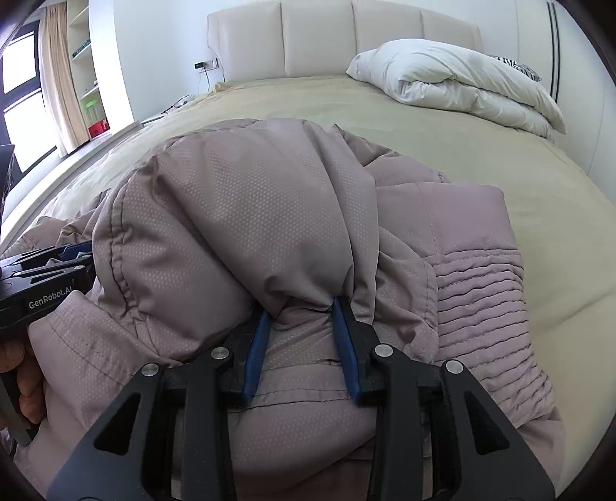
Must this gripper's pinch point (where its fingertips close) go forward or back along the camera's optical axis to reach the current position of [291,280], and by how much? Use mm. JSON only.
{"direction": "back", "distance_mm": 34}

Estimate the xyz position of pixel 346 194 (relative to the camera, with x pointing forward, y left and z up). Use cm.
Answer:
(12.1, -2.4, 3.0)

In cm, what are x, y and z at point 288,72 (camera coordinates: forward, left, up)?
(117.3, 6.7, 108.8)

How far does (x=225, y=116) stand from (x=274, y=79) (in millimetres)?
846

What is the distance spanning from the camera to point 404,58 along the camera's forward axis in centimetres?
50.6

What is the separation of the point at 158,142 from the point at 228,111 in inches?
9.44

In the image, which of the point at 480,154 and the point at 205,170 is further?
the point at 480,154

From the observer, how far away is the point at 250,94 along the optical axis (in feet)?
2.792

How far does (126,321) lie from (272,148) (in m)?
0.110

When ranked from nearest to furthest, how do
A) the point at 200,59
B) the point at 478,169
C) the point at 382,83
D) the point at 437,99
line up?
the point at 478,169
the point at 437,99
the point at 382,83
the point at 200,59

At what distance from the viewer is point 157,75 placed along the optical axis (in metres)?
1.279

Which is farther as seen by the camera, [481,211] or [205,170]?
[481,211]

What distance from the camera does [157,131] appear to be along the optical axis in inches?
22.65

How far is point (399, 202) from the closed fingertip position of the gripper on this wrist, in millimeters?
96

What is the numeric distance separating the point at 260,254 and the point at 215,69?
6.199 ft

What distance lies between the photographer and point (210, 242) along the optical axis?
90 millimetres

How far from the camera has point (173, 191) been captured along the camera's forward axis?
86 mm

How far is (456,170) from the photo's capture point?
26.7 cm

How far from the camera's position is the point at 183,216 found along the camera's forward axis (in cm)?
9.0

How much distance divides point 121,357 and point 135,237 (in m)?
0.056

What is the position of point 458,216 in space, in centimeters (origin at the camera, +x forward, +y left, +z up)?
(13.4, -10.4, 2.4)

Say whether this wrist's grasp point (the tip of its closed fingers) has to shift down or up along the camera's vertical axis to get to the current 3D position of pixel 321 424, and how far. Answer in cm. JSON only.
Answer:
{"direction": "down", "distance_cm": 2.4}

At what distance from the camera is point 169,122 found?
0.649 metres

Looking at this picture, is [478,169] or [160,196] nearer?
[160,196]

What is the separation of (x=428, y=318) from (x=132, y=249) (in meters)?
0.137

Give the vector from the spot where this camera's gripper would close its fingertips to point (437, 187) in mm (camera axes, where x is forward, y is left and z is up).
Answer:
(21, -98, 83)

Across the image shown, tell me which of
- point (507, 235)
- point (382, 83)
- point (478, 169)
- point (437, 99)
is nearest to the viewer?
point (507, 235)
